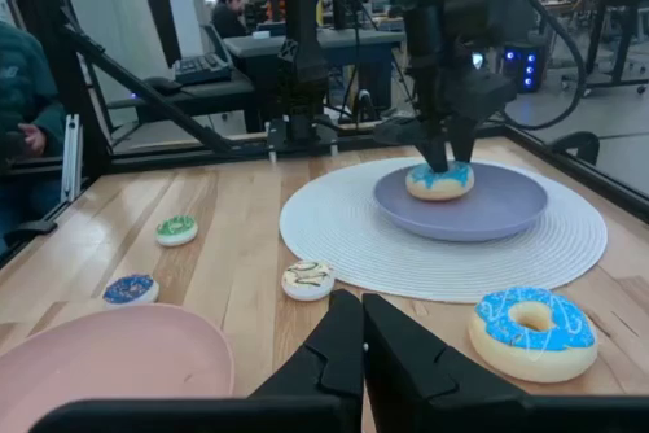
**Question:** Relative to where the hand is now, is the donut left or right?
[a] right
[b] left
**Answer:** a

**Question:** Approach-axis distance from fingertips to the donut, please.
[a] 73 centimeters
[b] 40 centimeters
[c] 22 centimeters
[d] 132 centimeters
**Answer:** b

